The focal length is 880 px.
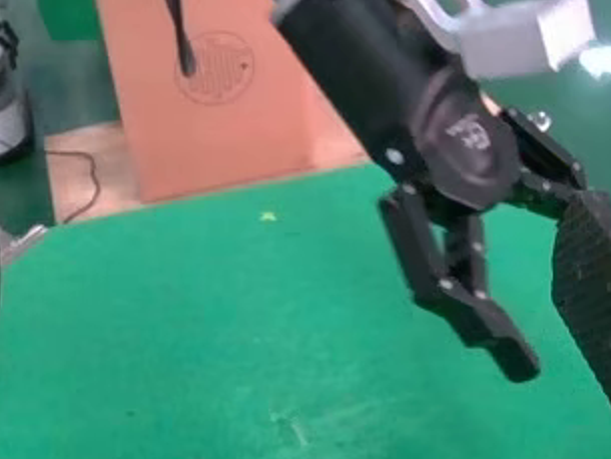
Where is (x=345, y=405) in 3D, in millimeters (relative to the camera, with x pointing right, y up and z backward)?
(28, -131, -669)

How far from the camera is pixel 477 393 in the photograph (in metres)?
0.67

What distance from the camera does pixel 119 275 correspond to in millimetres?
793

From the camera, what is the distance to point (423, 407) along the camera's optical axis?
66.7 centimetres

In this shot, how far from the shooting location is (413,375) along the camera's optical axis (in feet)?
2.27

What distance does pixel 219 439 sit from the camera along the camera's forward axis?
0.65m

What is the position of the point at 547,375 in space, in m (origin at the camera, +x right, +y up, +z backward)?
(0.180, -0.109, -0.684)

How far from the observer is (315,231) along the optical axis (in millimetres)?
834

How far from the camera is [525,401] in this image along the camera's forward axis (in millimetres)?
668

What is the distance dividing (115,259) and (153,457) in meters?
0.24

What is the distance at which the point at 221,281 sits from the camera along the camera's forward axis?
0.79m

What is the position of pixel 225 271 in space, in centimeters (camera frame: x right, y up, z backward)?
(-7.4, -3.7, -79.5)

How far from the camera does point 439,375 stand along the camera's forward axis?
68.9 cm
